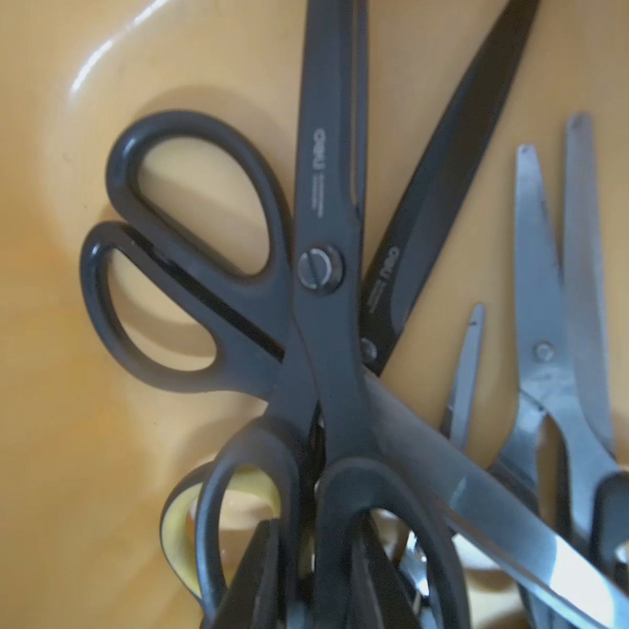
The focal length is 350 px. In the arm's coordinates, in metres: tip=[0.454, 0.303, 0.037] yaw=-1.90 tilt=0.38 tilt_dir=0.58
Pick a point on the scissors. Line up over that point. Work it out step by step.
Scissors: pixel (615, 507)
Going straight down, the gripper lands at: (314, 532)
Gap right in the image ≈ 0.068 m
Gap up in the image ≈ 0.018 m
Image right, in the arm's axes = (cos(yaw), sin(yaw)) = (cos(-1.90), sin(-1.90)) = (-0.323, -0.946)
Image up, in the arm's axes = (-sin(yaw), cos(yaw)) = (0.946, -0.323)
Move = gap right × image right + gap up × image up = 0.068 × (-0.323, -0.946) + 0.018 × (0.946, -0.323) = (-0.005, -0.070) m
Goal = tip + move = (0.454, 0.303) + (-0.005, -0.070) = (0.449, 0.233) m
Distance to move = √((-0.005)² + (-0.070)²) = 0.070 m
Lined up before moving (within 0.02 m)? 0.070 ≥ 0.02, so no
